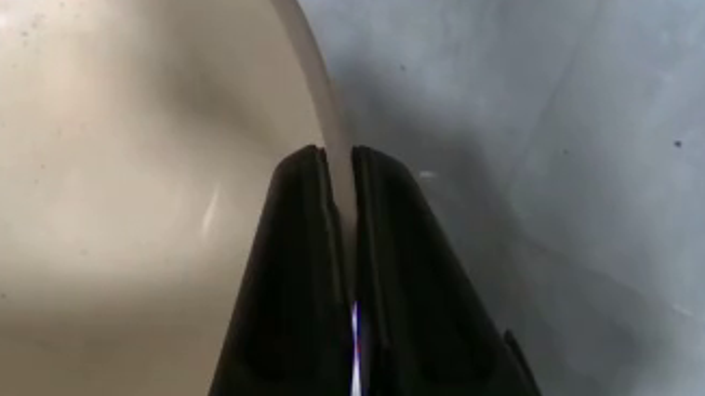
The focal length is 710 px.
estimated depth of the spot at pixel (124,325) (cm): 18
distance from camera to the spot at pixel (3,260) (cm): 18
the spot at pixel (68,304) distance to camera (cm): 18
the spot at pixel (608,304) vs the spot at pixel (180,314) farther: spot at pixel (608,304)
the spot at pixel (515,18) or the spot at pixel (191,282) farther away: spot at pixel (515,18)
